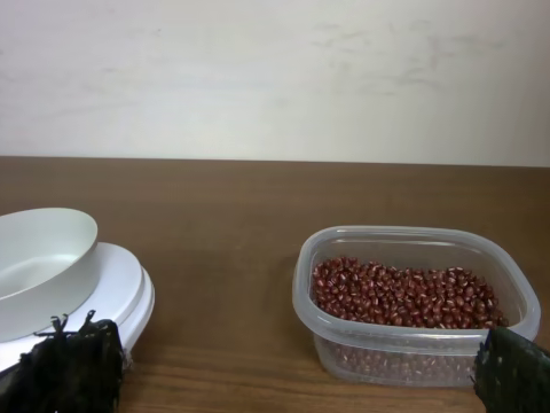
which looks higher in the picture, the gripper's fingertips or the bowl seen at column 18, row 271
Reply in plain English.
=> The bowl seen at column 18, row 271 is higher in the picture.
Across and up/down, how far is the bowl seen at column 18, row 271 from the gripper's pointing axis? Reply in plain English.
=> To center the bowl seen at column 18, row 271 on the tool axis, the gripper moves 24.7 cm to the left and 11.1 cm down.
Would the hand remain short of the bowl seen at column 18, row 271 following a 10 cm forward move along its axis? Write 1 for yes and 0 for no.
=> 1
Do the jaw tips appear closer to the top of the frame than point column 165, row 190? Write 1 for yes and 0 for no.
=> 0.
